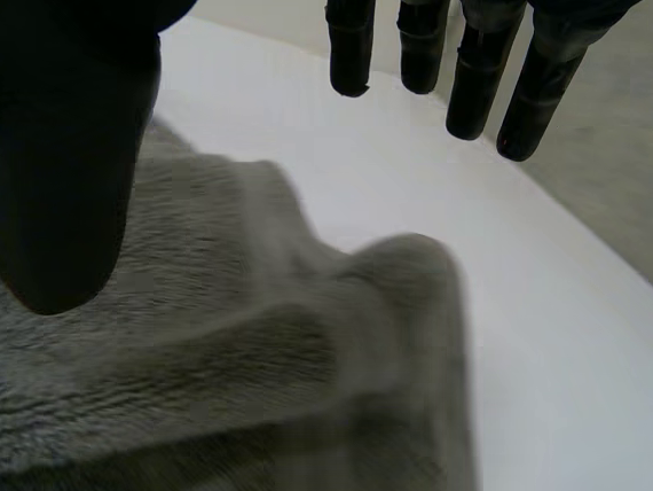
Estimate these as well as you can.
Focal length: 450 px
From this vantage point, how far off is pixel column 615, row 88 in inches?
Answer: 23.9
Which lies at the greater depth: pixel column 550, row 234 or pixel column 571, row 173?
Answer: pixel column 571, row 173
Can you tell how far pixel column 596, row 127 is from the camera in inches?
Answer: 24.7
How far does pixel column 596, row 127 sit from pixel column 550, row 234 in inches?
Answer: 8.0
